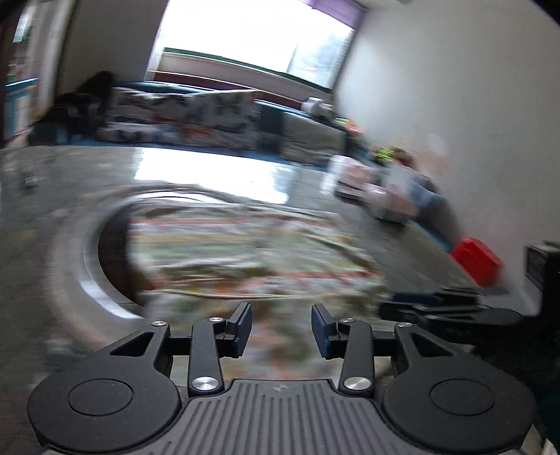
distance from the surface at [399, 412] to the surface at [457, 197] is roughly 2.1m
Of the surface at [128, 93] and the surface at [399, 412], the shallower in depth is the surface at [399, 412].
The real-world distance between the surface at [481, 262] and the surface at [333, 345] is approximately 1.6m.
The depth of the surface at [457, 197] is 1.6m.
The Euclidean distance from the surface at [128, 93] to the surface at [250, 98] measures 0.9m.
